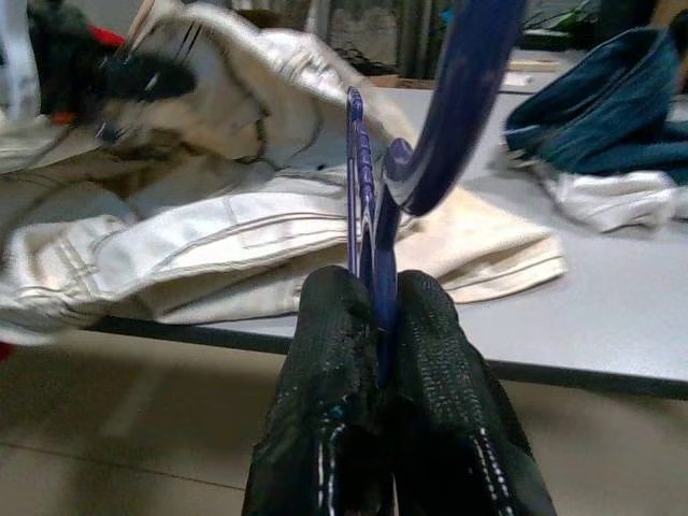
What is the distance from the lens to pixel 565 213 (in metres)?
0.401

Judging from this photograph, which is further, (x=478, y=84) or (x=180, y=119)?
(x=180, y=119)

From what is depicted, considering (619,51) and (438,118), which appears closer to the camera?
(438,118)

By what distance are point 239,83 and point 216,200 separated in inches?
3.84

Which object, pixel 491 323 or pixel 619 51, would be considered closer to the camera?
pixel 491 323

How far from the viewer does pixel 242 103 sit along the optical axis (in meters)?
0.331

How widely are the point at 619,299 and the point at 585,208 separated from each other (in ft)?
0.375

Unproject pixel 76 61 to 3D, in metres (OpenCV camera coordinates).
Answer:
(-0.164, -0.114, 0.264)

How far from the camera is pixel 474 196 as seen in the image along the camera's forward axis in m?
0.433

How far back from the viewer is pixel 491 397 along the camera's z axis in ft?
0.199

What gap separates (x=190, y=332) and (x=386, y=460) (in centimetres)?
24.0

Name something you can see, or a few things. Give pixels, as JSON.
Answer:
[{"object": "purple hanger", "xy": [430, 128]}]

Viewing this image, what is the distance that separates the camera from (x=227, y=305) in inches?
10.84

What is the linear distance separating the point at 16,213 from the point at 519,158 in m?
0.456

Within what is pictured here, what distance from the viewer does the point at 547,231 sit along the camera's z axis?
355 millimetres

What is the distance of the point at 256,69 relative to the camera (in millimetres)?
302

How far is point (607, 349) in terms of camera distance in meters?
0.264

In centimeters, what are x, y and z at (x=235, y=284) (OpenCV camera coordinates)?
(-7.0, 2.4, 27.9)
